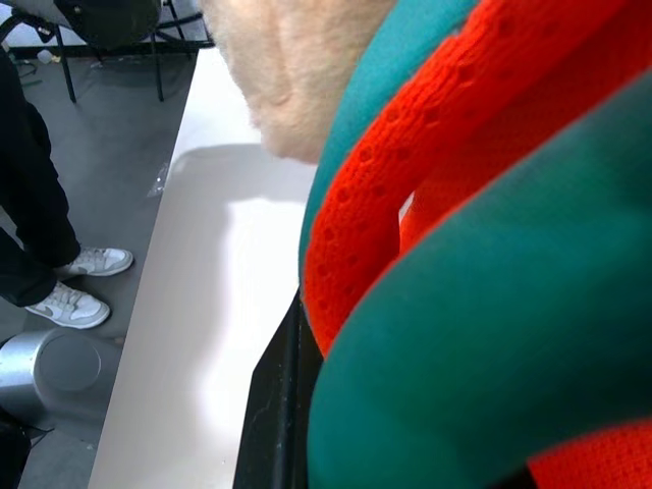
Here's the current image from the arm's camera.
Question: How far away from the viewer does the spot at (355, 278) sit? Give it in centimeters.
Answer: 6.1 cm

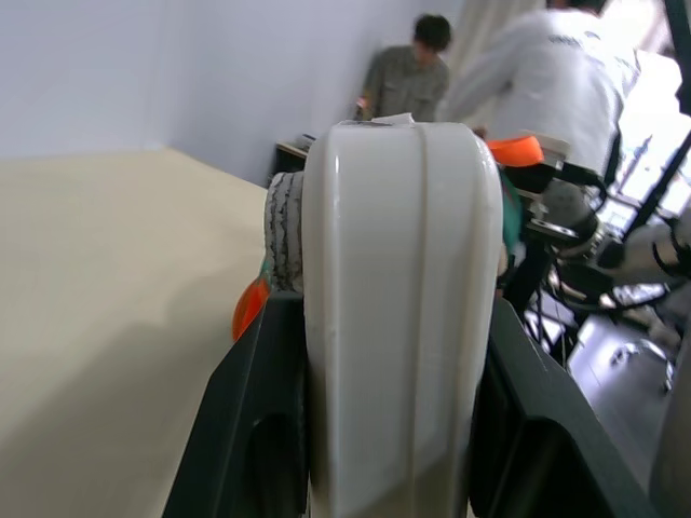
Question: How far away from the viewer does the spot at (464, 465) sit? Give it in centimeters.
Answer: 6.4 cm

